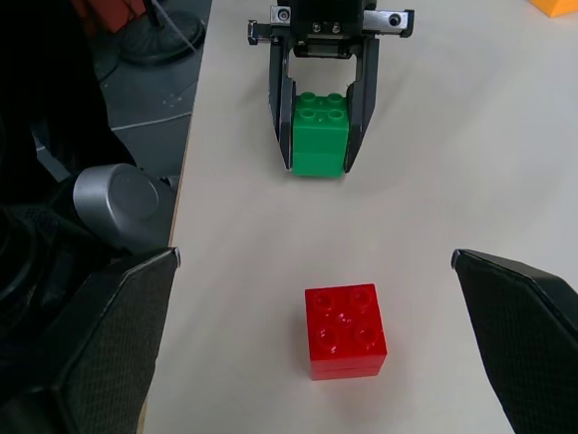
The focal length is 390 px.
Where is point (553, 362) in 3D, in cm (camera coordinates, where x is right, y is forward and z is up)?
(4.4, 6.4, -2.4)

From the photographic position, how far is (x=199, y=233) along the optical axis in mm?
236

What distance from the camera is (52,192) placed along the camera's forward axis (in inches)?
15.27

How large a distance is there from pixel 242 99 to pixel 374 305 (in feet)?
0.681

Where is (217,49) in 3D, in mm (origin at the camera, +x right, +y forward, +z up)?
(-64, 356, 150)

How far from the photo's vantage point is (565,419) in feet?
0.201

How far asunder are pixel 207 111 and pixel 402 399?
0.236 meters

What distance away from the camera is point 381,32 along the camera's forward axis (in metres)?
0.216

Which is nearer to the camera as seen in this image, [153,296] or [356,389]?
[153,296]

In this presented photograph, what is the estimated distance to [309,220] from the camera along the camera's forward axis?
23.6 cm

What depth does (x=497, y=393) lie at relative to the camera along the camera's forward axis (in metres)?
0.081

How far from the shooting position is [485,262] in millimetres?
87

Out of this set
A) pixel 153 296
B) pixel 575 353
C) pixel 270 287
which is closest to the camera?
pixel 575 353

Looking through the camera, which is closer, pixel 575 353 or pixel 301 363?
pixel 575 353

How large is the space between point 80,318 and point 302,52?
21.3 cm

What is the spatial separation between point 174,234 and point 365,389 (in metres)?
0.137

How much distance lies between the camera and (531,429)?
0.069 m

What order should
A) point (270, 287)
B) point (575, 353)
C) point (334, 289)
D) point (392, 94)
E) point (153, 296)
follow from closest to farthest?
point (575, 353) → point (153, 296) → point (334, 289) → point (270, 287) → point (392, 94)

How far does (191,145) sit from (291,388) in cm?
17.7

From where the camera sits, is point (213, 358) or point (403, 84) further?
point (403, 84)

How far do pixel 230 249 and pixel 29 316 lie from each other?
0.547ft

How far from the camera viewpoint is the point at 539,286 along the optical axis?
70mm

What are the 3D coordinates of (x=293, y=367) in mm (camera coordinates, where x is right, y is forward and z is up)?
(2, 187, -72)
